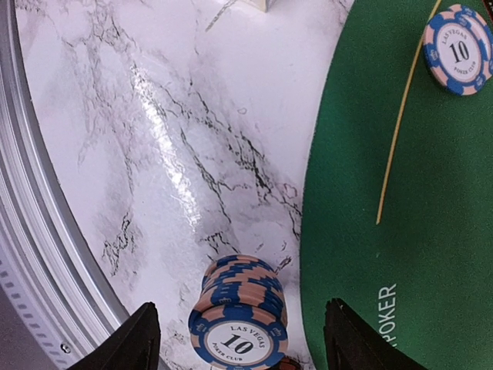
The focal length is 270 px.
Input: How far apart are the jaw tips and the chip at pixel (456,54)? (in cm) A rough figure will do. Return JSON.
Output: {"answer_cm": 15}
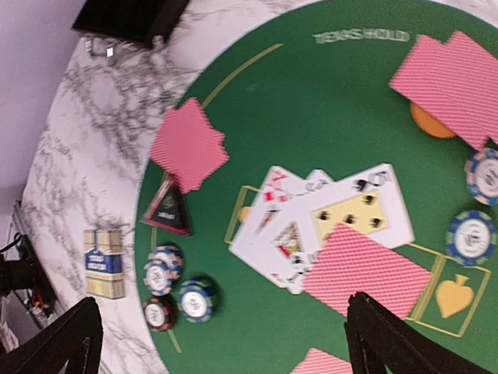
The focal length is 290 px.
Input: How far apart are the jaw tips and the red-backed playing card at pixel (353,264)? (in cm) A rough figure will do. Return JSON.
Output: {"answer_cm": 15}
